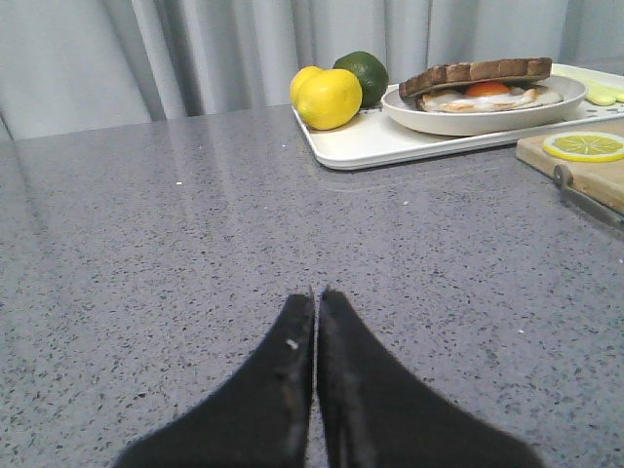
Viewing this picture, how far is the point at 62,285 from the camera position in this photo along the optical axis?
303 mm

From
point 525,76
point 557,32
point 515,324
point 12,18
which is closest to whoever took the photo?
point 515,324

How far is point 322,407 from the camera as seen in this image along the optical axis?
0.105 metres

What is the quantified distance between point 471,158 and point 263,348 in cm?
36.9

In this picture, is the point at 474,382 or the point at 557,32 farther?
the point at 557,32

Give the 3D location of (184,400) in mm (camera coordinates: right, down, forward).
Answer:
(-54, 80, 205)

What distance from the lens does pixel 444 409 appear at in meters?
0.069

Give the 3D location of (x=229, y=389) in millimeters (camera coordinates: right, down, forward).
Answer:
(-13, 28, 76)

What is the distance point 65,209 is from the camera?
0.421m

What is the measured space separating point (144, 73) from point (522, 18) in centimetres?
56.7

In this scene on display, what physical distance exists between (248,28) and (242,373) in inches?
26.32

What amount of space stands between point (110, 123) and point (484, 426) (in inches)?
27.70

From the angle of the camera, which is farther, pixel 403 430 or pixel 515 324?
pixel 515 324

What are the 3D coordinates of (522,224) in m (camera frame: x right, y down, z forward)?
(0.131, 0.008, 0.302)

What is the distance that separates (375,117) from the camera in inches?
22.32

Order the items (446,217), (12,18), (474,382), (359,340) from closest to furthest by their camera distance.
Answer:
1. (359,340)
2. (474,382)
3. (446,217)
4. (12,18)

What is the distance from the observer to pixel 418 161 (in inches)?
16.93

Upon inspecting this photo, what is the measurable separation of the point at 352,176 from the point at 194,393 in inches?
9.68

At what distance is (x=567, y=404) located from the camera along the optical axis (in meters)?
0.182

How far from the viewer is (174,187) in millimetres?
439

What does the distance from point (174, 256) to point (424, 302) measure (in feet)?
0.552

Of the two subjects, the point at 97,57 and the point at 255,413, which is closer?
the point at 255,413

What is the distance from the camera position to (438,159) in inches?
16.83
